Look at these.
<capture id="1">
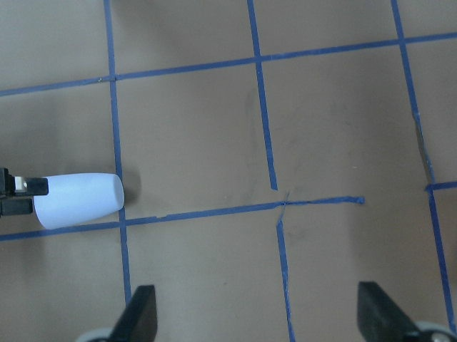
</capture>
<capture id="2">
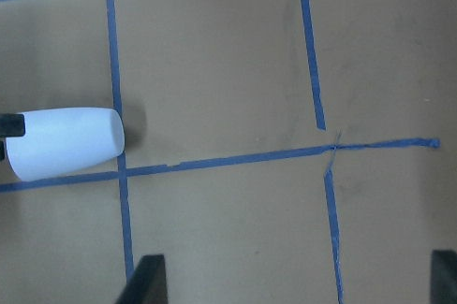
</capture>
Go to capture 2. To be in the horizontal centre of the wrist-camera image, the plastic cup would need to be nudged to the right.
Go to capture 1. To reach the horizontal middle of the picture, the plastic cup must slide right.
